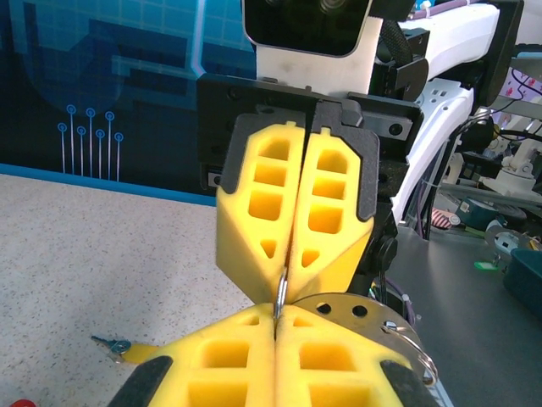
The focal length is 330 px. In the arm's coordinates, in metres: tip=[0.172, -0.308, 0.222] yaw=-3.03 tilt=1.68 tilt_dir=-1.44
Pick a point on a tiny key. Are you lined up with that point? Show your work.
Tiny key: at (115, 345)
Where the gripper would land if it went straight down: (275, 324)
Gap right in the image: about -0.125 m
Gap up in the image: about 0.171 m (measured in the arm's xy plane; from this camera angle, the point appears below the landing spot)
Image right, in the arm's axes = (cos(yaw), sin(yaw)) = (cos(-3.03), sin(-3.03)) = (-0.994, -0.111)
Image up, in the arm's axes = (-sin(yaw), cos(yaw)) = (0.111, -0.994)
Move = gap right * image right + gap up * image up = -0.125 * (-0.994, -0.111) + 0.171 * (0.111, -0.994) = (0.143, -0.156) m
New position = tip + move = (0.172, -0.308) + (0.143, -0.156) = (0.315, -0.464) m
Distance to move = sqrt(0.143^2 + (-0.156)^2) = 0.212 m
Lined up (within 0.02 m)? 0.212 >= 0.02, so no
